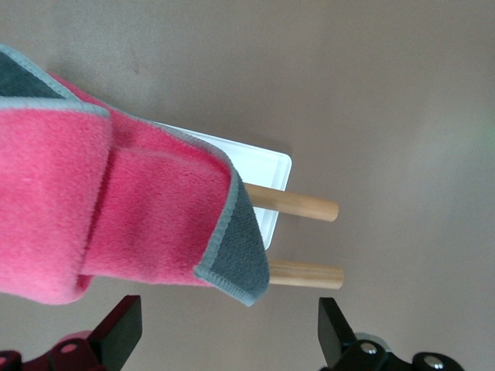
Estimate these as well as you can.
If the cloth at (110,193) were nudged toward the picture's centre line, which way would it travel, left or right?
right
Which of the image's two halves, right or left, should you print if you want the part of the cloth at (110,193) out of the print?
right
